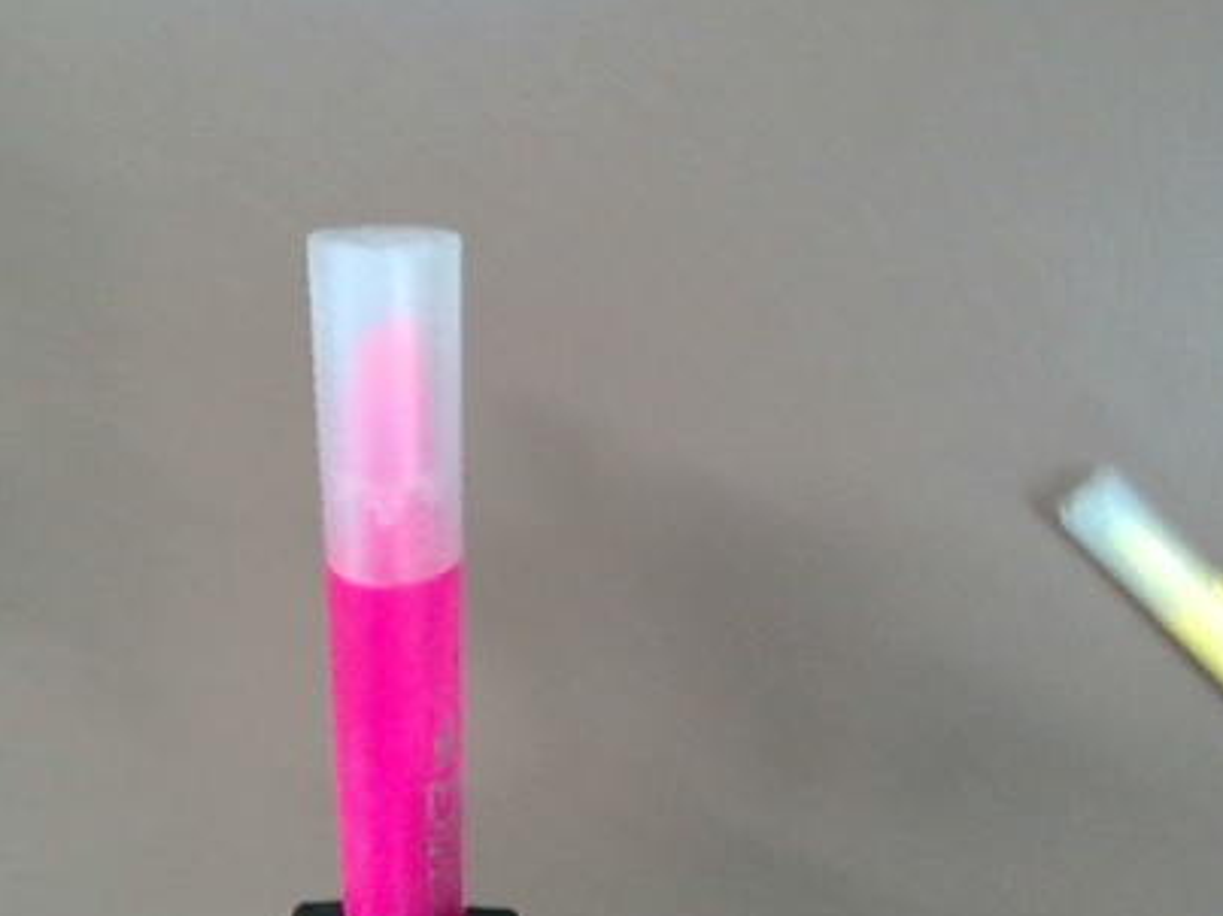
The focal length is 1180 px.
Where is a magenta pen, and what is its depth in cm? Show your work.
Position in the image: (392, 793)
Edge pixels: (331, 722), (462, 718)
Apparent size = sqrt((462 - 331)^2 + (722 - 718)^2) = 131 px
True size ≈ 1.5 cm
Depth = focal length * true size / apparent size = 1180 * 1.5 / 131 = 13.5 cm
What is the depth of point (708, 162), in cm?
25.3
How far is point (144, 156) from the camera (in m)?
0.259
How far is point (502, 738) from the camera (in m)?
0.297
